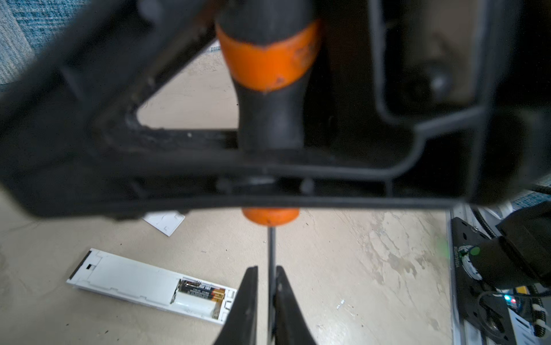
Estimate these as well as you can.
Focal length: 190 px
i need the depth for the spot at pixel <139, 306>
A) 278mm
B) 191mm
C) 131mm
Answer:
B
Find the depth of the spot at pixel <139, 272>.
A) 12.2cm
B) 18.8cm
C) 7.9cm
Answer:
B
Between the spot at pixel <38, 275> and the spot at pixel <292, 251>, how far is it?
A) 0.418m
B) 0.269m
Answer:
B
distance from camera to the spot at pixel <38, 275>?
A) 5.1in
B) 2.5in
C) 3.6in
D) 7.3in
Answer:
D
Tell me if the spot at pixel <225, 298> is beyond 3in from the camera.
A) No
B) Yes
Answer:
B
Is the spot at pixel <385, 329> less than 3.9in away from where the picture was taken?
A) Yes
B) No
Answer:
B
